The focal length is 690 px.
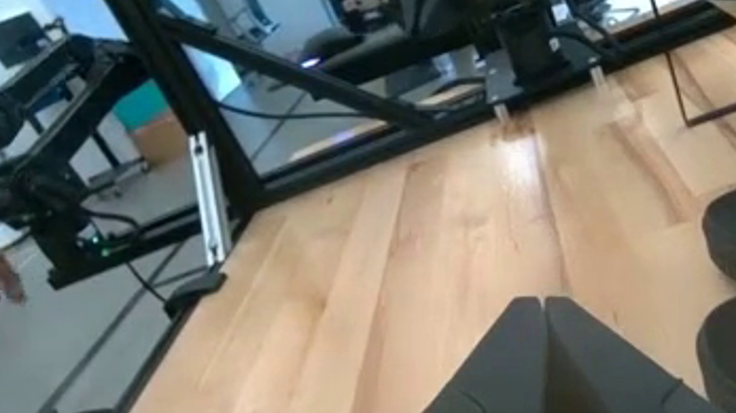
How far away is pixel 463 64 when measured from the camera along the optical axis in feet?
3.155

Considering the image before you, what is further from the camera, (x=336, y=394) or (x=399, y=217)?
(x=399, y=217)

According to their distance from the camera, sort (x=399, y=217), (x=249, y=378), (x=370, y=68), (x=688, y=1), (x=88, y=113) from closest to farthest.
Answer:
(x=249, y=378) → (x=399, y=217) → (x=688, y=1) → (x=88, y=113) → (x=370, y=68)

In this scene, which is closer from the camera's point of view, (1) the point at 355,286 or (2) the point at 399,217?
(1) the point at 355,286

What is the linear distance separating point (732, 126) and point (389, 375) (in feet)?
1.024

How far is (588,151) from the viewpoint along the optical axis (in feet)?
1.822

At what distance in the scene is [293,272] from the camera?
24.38 inches

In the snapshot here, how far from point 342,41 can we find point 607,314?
877 millimetres

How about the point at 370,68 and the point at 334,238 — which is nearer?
the point at 334,238

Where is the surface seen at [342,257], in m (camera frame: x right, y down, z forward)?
(-0.019, 0.043, 0.598)

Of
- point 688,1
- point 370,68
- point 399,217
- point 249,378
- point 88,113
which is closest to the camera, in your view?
point 249,378

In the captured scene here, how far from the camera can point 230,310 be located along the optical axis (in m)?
0.614

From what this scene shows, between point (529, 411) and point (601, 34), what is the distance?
0.721 meters

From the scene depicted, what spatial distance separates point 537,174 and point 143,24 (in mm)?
437

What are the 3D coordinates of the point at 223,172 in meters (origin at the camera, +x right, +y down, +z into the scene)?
(-0.154, -0.038, 0.798)

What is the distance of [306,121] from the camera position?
2.906 feet

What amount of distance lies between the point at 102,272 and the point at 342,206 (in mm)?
355

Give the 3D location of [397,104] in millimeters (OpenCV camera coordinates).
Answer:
(35, -112, 768)

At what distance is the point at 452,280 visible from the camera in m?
0.479

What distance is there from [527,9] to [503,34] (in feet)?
0.119

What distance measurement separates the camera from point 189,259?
782 millimetres

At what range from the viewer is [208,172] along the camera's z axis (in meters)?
0.773

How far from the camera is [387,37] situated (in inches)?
43.45
